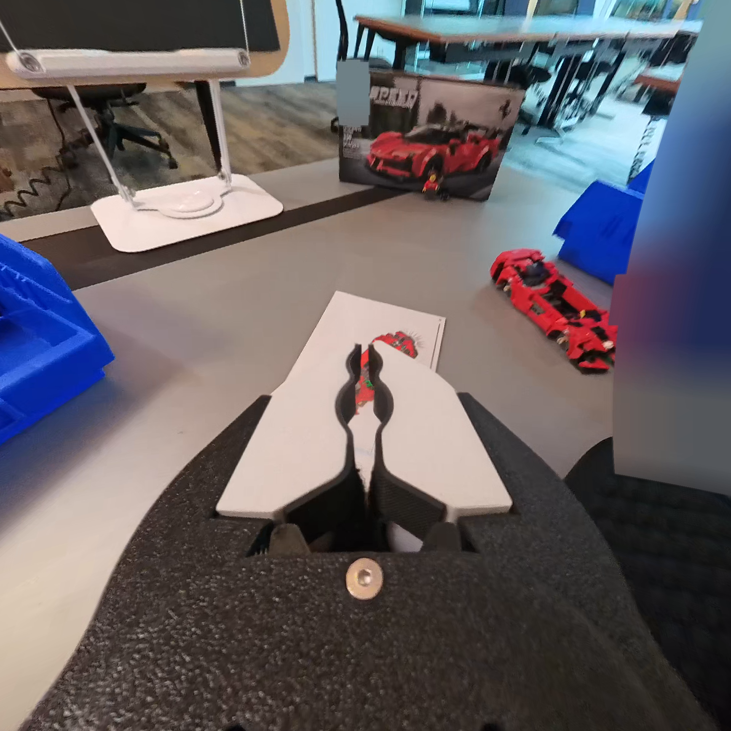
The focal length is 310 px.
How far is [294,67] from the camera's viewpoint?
12.540 feet

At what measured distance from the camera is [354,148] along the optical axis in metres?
0.50

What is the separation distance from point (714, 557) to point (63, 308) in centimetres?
45.5

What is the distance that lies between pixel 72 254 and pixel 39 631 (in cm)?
37.7

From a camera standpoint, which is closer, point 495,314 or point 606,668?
point 606,668

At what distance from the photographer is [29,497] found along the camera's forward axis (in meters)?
0.20

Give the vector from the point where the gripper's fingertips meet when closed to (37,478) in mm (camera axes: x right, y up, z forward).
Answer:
(-219, -84, 61)

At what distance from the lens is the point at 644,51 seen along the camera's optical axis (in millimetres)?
3254

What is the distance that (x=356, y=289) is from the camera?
0.36 meters

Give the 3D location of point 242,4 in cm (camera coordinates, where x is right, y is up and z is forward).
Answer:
(-13.2, 38.9, 33.1)

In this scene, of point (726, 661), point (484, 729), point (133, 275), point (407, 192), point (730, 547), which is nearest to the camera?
point (484, 729)

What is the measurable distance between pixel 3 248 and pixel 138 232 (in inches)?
8.55

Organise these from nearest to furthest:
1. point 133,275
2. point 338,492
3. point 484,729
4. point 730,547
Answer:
1. point 484,729
2. point 338,492
3. point 730,547
4. point 133,275

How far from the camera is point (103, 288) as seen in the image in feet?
1.08

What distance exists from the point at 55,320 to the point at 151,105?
13.556 ft

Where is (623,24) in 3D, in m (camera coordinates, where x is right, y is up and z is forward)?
(2.526, 3.348, 3.008)

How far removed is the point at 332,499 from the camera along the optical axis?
7.0 centimetres

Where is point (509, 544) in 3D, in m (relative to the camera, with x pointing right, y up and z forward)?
(0.027, -0.034, 0.058)

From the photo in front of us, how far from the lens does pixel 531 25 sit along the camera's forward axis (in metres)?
2.37

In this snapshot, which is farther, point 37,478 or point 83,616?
point 37,478

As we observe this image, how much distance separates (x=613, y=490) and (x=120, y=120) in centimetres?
396.1

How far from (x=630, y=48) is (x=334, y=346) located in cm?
485.3

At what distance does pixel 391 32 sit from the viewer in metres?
1.89

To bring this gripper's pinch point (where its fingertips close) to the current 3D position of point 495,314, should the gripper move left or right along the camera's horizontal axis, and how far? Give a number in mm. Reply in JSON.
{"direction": "right", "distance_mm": 148}

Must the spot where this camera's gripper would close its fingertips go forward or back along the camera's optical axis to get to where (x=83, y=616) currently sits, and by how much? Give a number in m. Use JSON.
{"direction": "forward", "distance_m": 0.020}

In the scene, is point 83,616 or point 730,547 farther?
point 730,547

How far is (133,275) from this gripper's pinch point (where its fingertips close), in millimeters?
341
